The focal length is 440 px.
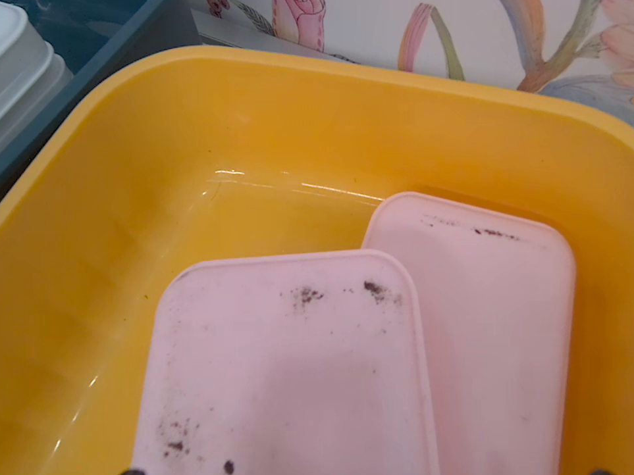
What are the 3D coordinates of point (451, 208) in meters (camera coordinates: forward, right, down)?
(0.198, 0.063, -0.012)

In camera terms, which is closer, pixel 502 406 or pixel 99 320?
pixel 502 406

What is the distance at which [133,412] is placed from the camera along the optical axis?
0.212 meters

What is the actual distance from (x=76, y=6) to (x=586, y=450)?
0.436 m

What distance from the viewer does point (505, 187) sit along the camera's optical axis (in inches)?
7.93

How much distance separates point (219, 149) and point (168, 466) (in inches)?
6.47

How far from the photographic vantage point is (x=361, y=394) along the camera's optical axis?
0.131 metres

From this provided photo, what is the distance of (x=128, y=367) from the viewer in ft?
0.731

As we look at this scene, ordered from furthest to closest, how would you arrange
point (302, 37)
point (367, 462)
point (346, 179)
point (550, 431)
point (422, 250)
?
point (302, 37), point (346, 179), point (422, 250), point (550, 431), point (367, 462)

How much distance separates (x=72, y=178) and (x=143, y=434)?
0.119 meters

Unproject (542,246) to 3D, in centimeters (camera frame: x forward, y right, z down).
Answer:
(18.0, 9.8, 0.3)

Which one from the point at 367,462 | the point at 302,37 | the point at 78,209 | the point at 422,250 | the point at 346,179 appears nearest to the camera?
the point at 367,462

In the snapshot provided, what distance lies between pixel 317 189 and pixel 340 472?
0.155 m

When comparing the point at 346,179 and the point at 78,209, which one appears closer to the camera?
the point at 78,209

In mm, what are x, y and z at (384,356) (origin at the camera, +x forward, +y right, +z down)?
(134, 21, 34)

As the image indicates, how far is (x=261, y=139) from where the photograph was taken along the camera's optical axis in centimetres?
24.4

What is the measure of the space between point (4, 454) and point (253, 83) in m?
0.186

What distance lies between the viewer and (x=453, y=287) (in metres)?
0.179

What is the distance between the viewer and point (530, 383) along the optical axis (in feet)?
0.506

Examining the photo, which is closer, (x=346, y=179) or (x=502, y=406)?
(x=502, y=406)

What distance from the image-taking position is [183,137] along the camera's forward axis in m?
0.244

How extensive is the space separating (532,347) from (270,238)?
0.139 meters

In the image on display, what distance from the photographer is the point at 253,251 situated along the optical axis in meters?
0.239
